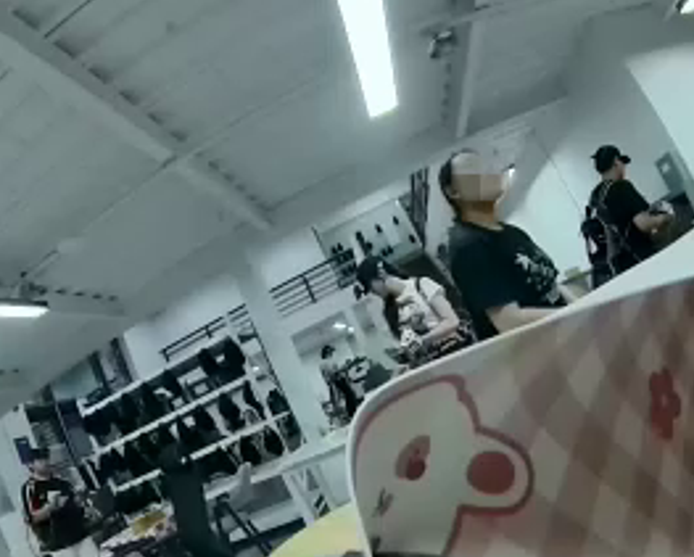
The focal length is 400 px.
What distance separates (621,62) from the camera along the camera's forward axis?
105.38 inches

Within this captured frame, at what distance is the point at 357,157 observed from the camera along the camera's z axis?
12.213 feet

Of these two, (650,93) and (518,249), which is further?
(650,93)

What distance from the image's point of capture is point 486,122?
3628mm

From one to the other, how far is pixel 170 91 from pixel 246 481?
106.01 inches

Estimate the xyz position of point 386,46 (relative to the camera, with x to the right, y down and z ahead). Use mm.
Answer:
(186, -1159, 1895)

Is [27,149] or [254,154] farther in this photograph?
[254,154]

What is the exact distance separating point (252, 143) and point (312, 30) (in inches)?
38.26

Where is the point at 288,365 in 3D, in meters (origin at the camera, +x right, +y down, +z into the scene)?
(-0.559, 0.818, 3.688)

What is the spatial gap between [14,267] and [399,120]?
331.1cm

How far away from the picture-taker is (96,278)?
11.222 feet

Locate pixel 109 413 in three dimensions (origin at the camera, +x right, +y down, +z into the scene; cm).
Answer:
(-235.3, 123.7, 341.5)

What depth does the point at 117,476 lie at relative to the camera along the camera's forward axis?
3300 mm

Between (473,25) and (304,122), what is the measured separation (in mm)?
1314

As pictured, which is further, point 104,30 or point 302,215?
point 302,215

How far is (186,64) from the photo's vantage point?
195.4cm

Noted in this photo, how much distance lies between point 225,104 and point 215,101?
3.04 inches

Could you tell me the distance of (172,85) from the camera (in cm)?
203.7

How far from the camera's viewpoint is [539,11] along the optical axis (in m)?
2.540

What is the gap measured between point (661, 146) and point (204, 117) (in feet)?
10.751

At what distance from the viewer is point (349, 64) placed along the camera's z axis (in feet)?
8.224

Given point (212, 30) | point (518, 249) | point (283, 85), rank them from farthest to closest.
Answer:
1. point (283, 85)
2. point (212, 30)
3. point (518, 249)

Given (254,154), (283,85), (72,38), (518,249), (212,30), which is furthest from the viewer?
(254,154)
